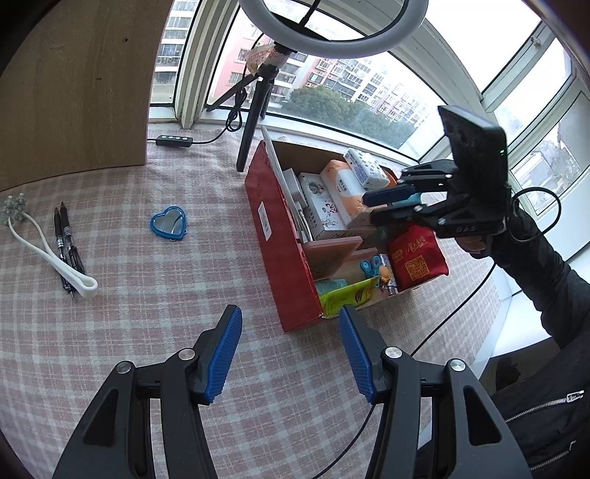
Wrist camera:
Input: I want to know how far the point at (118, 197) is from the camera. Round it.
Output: 0.25 metres
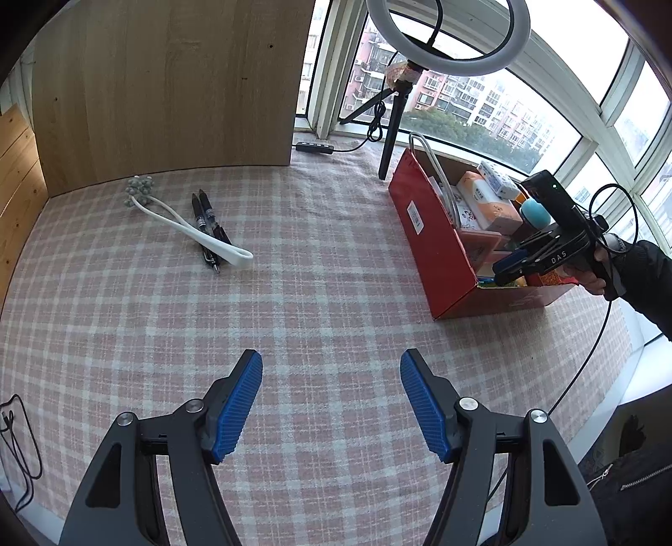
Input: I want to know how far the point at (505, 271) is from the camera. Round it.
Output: 0.30 metres
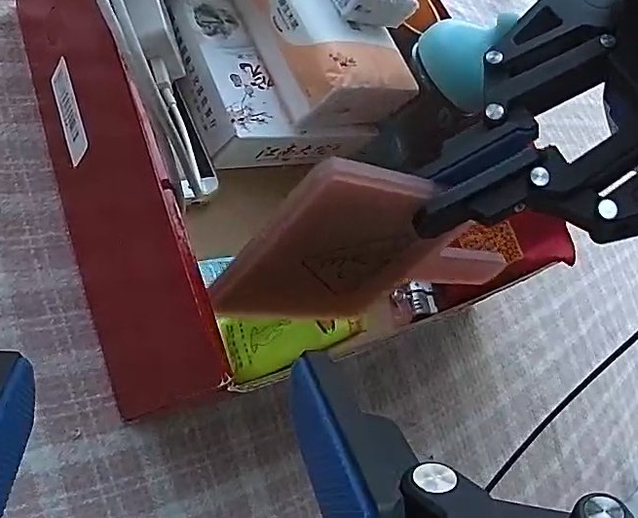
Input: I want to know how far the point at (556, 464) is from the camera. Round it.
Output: 0.46 metres
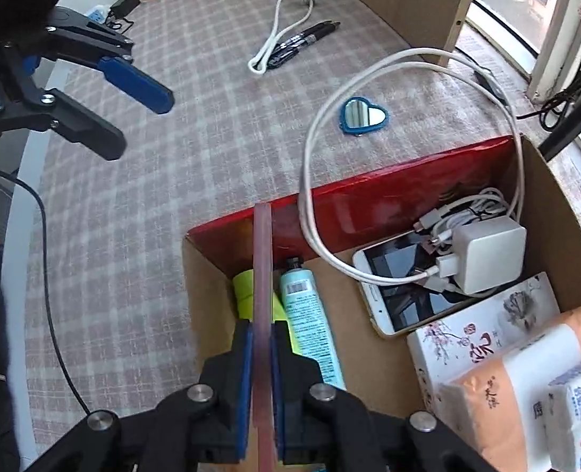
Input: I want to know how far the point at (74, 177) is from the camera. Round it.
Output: 0.36 metres
